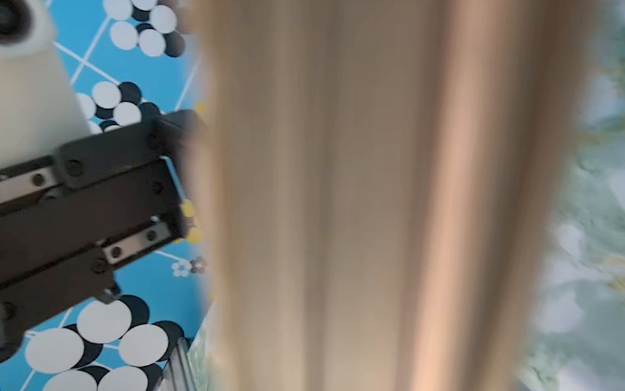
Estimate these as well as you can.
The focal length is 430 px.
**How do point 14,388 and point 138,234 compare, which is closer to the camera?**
point 138,234

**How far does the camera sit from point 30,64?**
roughly 8.5 inches

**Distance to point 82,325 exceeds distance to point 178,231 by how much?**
roughly 17.6 inches

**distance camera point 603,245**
roughly 10.3 inches

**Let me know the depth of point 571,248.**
roughly 10.9 inches

